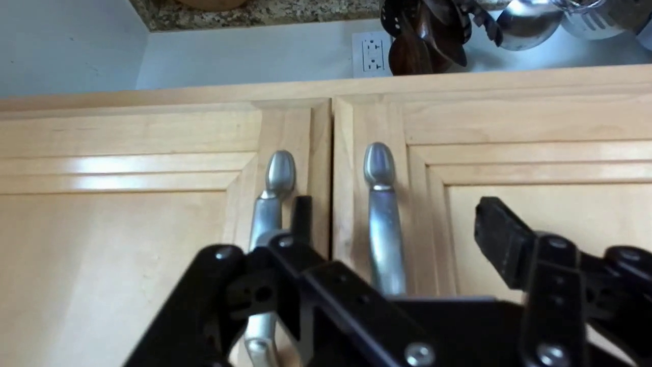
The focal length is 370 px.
the spot at (352,232) depth estimate:
18.1 centimeters
the spot at (543,95) distance from lens:
20.4 centimeters
estimated depth of the spot at (181,309):
8.8 centimeters
the spot at (415,93) range from camera:
22.8 centimeters
